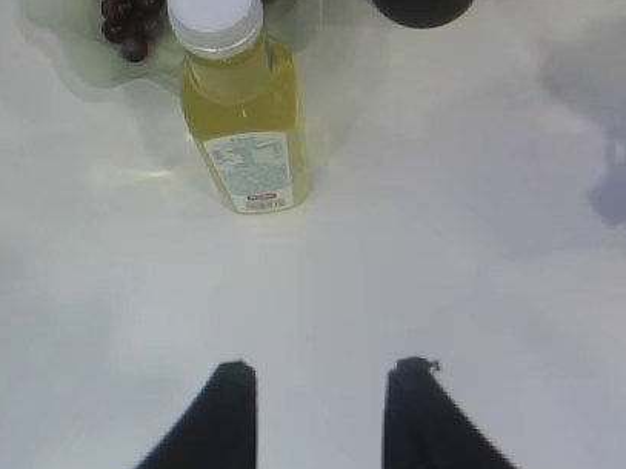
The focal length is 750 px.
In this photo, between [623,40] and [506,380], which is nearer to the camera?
[506,380]

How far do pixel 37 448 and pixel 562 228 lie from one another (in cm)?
35.4

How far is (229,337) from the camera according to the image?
479 mm

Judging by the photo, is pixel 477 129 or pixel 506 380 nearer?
pixel 506 380

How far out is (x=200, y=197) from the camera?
50.9 cm

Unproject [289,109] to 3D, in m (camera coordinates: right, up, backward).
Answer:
(-0.012, 0.064, -0.386)

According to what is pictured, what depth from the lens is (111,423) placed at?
0.468 m

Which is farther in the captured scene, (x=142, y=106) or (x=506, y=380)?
(x=142, y=106)

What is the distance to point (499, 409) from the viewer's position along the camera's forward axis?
45.8 cm

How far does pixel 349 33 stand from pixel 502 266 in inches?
7.83

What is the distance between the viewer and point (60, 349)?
0.483 metres

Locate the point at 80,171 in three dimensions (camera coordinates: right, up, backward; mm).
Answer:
(-160, 44, -520)

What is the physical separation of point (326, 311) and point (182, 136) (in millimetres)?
160

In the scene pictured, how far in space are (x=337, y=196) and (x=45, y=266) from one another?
0.199 meters

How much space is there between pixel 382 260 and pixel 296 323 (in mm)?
69

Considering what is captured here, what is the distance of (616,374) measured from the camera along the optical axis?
0.461 m

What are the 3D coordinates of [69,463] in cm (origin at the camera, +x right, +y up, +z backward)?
(-14.7, -13.8, -46.2)

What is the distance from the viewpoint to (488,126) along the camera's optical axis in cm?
51.3

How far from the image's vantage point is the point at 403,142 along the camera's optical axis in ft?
1.685

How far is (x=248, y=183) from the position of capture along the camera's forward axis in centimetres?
44.4

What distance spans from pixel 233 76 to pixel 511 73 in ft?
0.822
